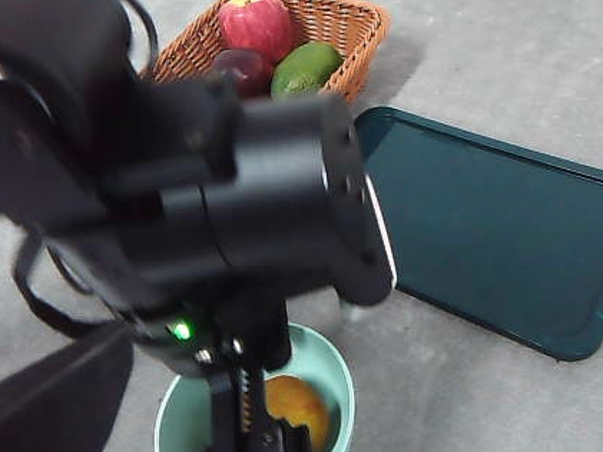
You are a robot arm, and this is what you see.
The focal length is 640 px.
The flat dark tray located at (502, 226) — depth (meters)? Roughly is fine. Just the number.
0.49
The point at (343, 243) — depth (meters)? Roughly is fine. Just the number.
0.23
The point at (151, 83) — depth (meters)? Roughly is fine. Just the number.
0.23
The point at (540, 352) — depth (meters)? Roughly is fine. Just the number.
0.43
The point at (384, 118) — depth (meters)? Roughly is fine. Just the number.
0.59
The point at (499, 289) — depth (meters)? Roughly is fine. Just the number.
0.46
